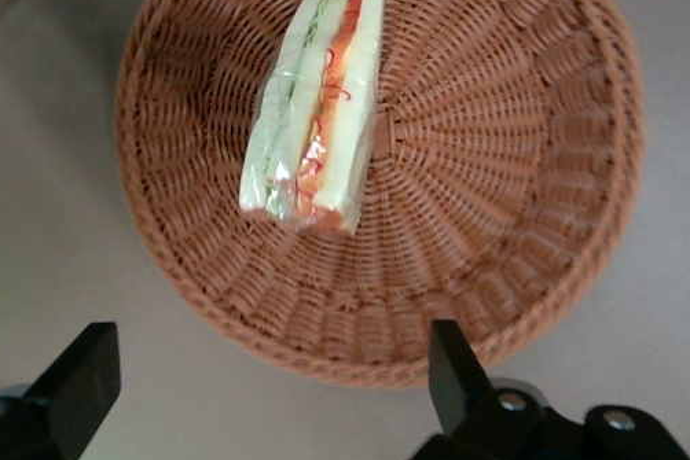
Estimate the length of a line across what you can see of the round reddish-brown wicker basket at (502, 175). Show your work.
Physical span: about 28.8 cm
Edges: (117, 124), (641, 124)
Apparent span = 641 - 117 = 524 px
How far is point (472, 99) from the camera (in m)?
0.32
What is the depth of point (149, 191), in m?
0.32
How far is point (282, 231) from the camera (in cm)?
35.3
